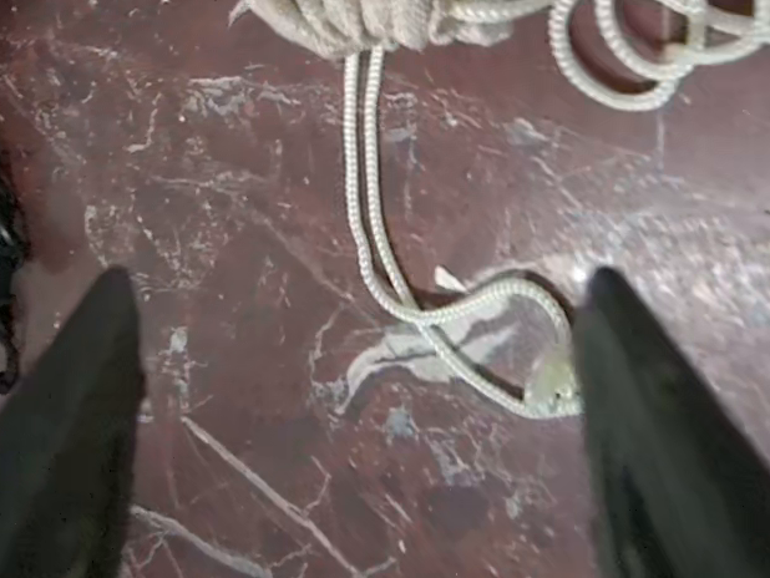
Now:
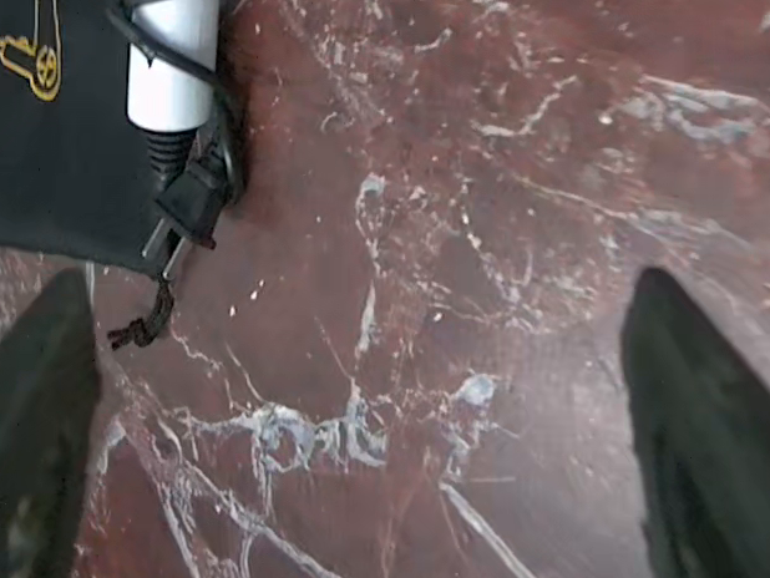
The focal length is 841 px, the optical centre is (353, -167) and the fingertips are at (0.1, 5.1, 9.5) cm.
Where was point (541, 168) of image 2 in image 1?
[163, 166]
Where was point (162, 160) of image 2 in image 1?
out of view
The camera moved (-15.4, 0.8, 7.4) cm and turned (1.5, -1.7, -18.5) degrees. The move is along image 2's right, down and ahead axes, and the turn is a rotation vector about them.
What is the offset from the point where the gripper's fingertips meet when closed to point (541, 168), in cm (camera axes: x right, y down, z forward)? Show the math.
Match in image 1: (163, 166)
Lens distortion: small
Corrected for the turn = (163, 166) rotated by (-1.5, 1.7, 18.5) degrees = (88, 115)
Shift in x = 88 - 541 = -453 px
Pixels from centre = 88 - 353 = -265 px
Depth = (focal length × move right - pixels from centre × move ahead) / shift = (841 × (-15.4) - (-265) × 7.4) / (-453) = (-12951.4 - (-1961)) / (-453) = -10990.4 / (-453) = 24.3 cm
Right of the camera ≈ 5.4 cm
Down from the camera ≈ 9.0 cm
From the fingertips = (right, down, depth) - fingertips = (5.4, 9.0, 24.3) - (0.1, 5.1, 9.5) = (5.3, 3.9, 14.8) cm
Would the fingertips close on that exact spot? no
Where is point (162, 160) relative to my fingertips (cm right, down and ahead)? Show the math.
Match in image 1: out of view, so can't triangulate
Depth by eye ≈ 33.3 cm
Right of the camera ≈ -7.6 cm
Down from the camera ≈ 12.1 cm
From the fingertips = (right, down, depth) - fingertips = (-7.6, 12.1, 33.3) - (0.1, 5.1, 9.5) = (-7.7, 7.0, 23.8) cm
Would the fingertips close on that exact spot? no
